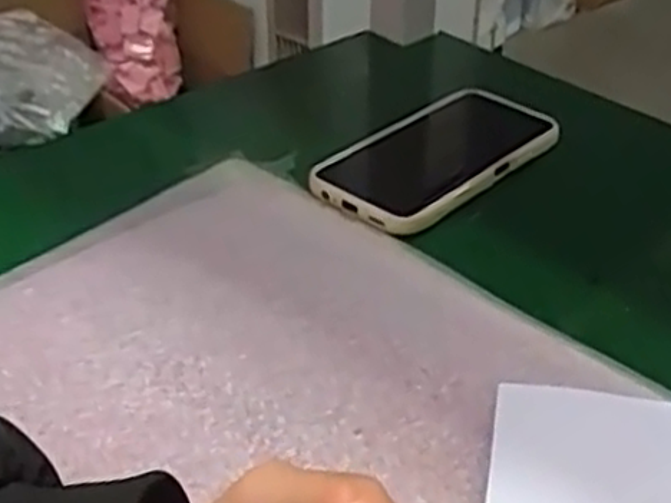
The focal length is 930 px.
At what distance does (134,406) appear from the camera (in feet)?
1.345

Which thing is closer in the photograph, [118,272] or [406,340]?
[406,340]

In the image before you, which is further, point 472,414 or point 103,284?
point 103,284

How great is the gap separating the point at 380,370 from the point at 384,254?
0.336 ft

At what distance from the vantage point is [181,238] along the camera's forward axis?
1.648 ft

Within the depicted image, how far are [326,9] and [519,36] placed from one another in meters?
0.926

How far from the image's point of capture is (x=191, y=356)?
1.400 feet

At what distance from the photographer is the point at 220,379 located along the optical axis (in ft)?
1.384

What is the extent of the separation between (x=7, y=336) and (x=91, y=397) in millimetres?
60

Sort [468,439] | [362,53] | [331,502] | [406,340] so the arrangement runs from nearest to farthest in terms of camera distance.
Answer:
[331,502]
[468,439]
[406,340]
[362,53]

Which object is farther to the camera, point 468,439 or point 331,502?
point 468,439

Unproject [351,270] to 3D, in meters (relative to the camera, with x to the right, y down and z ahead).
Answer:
(0.009, 0.010, 0.485)

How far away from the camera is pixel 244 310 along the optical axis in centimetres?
45.2

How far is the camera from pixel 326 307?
452mm

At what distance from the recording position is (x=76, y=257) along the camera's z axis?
49.6cm

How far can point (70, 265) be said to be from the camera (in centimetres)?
49.2

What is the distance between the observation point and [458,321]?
1.432ft

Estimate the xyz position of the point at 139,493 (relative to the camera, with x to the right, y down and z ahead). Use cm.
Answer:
(-5.7, 7.2, 28.7)

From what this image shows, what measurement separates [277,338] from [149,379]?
5.8 centimetres

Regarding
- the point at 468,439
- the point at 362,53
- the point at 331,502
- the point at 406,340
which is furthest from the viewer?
the point at 362,53

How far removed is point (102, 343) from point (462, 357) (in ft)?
0.526

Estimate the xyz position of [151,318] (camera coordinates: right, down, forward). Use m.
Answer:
(-0.083, 0.031, 0.445)

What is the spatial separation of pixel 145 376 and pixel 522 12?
245.7 centimetres
